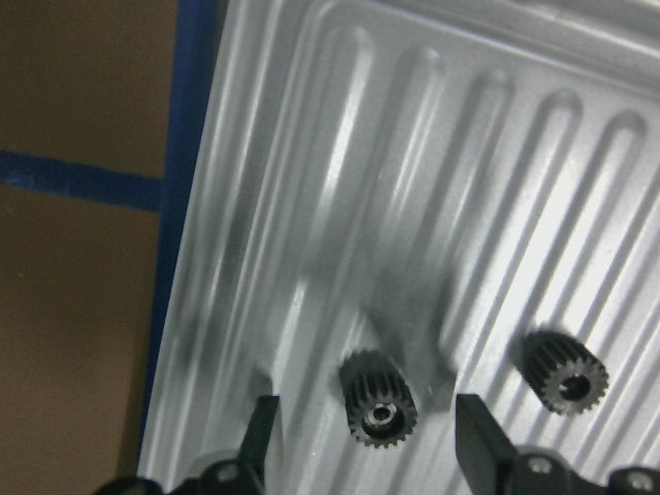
point (298,295) distance from the tray near (309,123) (mm): 50
farther item, the bearing gear near (378,410) vs the tray near (309,123): bearing gear
closer to viewer point (568,17) vs point (501,410): point (568,17)
distance from camera to point (403,157) (mm): 133
measured depth of point (403,443) (mm): 163
